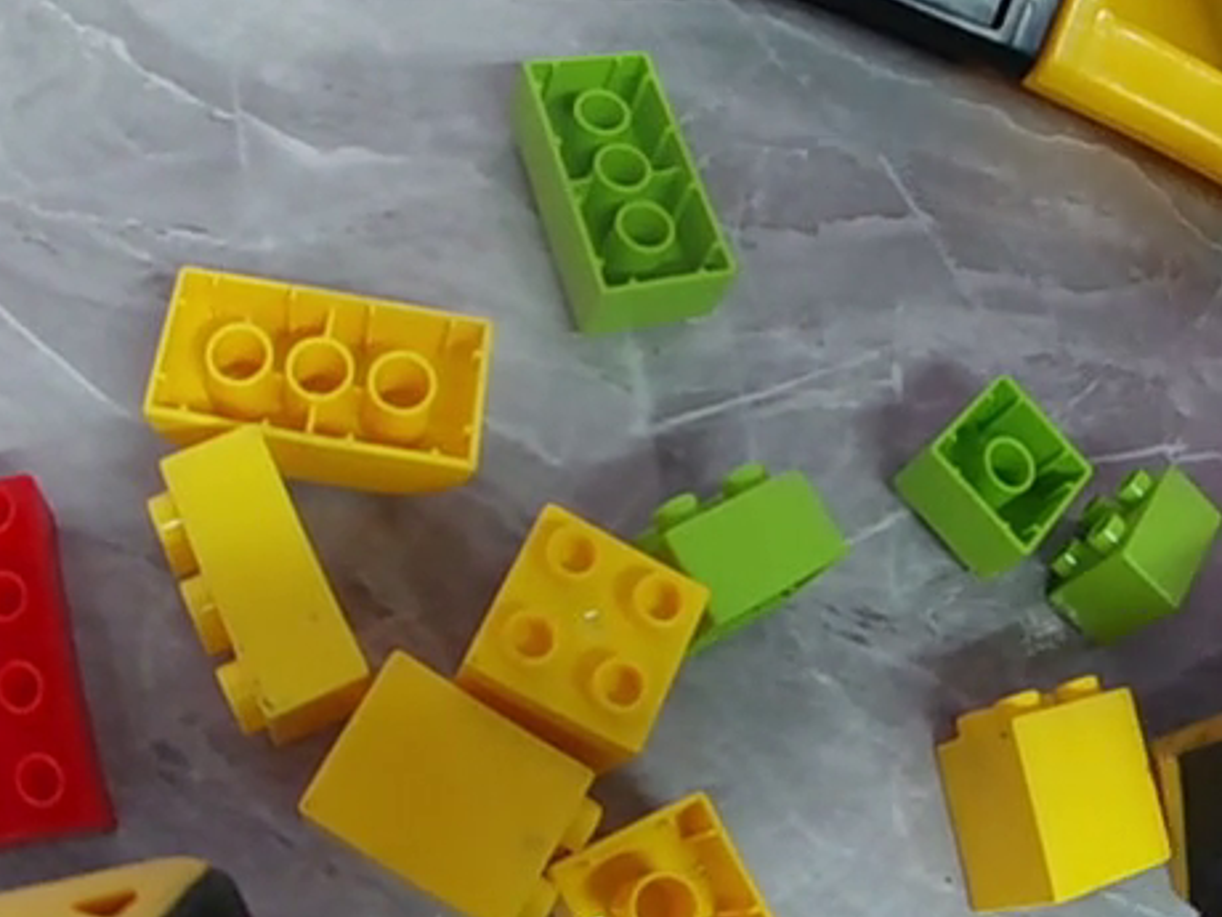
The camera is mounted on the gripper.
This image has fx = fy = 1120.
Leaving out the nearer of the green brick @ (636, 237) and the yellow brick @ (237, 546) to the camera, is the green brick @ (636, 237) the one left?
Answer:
yes
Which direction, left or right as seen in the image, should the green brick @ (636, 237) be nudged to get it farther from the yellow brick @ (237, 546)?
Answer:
right
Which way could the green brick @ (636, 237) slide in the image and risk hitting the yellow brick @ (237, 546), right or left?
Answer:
left
